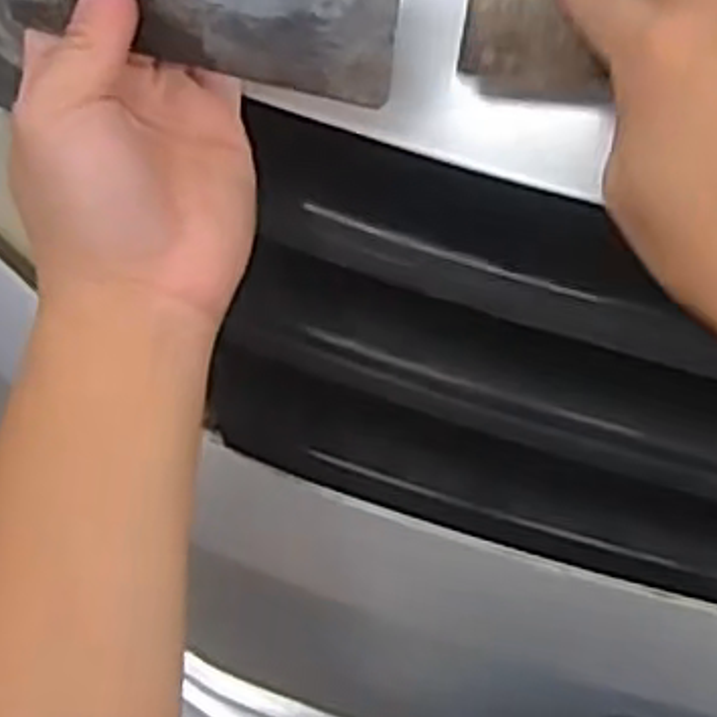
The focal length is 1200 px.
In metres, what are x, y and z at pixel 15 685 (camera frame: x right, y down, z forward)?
(-0.082, 0.078, 0.288)

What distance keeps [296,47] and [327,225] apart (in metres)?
0.108

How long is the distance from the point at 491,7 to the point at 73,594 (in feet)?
0.695

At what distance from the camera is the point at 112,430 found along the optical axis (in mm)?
337

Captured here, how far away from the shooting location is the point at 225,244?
0.373 metres

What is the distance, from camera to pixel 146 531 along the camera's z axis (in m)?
0.334

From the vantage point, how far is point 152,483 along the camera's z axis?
13.44 inches

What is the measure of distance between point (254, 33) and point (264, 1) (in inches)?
0.41

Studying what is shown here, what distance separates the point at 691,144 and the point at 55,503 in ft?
0.622

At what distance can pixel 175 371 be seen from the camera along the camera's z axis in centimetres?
35.7

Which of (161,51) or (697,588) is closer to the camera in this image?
(161,51)

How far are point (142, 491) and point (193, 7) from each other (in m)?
0.141

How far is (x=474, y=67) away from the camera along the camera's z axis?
14.08 inches

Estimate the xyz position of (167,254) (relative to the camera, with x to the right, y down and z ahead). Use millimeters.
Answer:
(-57, -31, 354)

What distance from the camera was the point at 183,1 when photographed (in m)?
0.351

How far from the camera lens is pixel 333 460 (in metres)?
0.475

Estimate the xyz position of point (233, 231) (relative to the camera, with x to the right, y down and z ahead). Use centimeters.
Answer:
(-3.9, -4.0, 37.7)

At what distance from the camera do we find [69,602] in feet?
1.002

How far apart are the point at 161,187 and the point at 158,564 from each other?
0.368 ft
